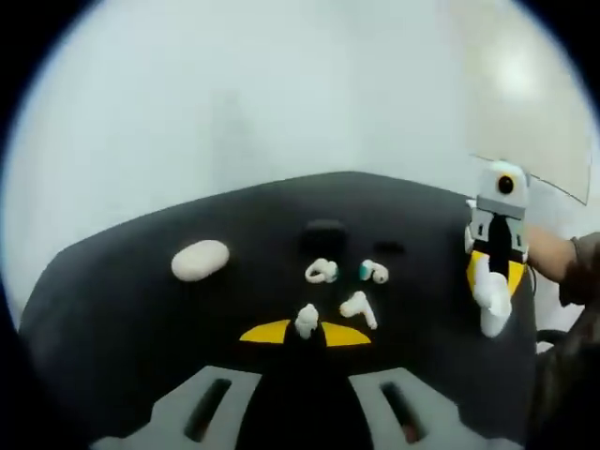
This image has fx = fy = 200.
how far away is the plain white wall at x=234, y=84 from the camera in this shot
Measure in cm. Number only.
43.4
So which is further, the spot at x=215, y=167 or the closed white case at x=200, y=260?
spot at x=215, y=167
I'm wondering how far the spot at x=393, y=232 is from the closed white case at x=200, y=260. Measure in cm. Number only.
24.2
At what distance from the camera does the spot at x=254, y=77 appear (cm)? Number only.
45.9
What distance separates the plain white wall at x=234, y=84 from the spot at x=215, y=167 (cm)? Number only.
25.7
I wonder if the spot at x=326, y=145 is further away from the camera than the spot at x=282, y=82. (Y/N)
Y
